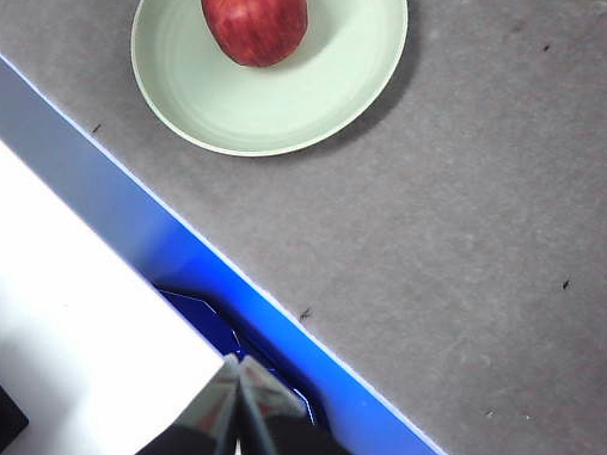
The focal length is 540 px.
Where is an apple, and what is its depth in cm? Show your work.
Pixel: (258, 22)
Edges: (209, 26), (306, 26)
Apparent span = 306 − 209 = 97 px
Actual span ≈ 6.7 cm
Depth = focal length × actual span / apparent span = 540 × 6.7 / 97 = 37.3 cm
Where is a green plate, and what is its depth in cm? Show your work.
Pixel: (234, 110)
Edges: (134, 71), (392, 71)
Apparent span = 392 − 134 = 258 px
Actual span ≈ 18.8 cm
Depth = focal length × actual span / apparent span = 540 × 18.8 / 258 = 39.3 cm
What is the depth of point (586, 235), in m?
0.344
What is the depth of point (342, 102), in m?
0.383
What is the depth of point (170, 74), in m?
0.425
